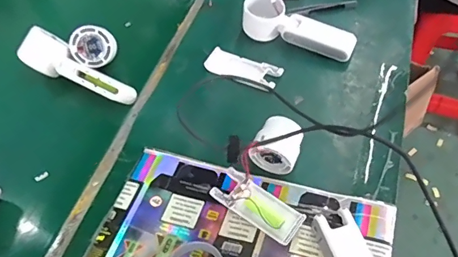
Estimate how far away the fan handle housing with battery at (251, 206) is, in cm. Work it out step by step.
Endpoints: (224, 170), (302, 225)
Physical size ≈ 10.5 cm
Size in the image = √((302 − 224)² + (225 − 170)²) = 95 px
Focal length ≈ 440 px
Depth = focal length × physical size / size in the image = 440 × 10.5 / 95 = 48.6 cm
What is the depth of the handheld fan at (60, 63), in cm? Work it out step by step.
Endpoints: (23, 39), (129, 105)
Physical size ≈ 16.8 cm
Size in the image = √((129 − 23)² + (105 − 39)²) = 125 px
Depth = focal length × physical size / size in the image = 440 × 16.8 / 125 = 59.1 cm
